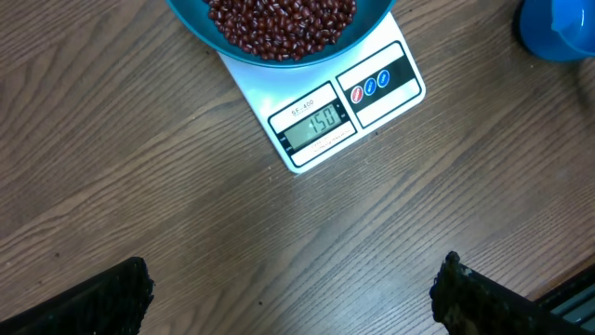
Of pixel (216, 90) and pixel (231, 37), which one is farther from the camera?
pixel (216, 90)
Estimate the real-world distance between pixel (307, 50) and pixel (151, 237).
23.5cm
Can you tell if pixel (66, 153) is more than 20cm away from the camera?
yes
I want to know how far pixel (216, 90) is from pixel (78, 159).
15.0cm
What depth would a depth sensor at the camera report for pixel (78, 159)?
29.1cm
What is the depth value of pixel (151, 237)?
30.3cm
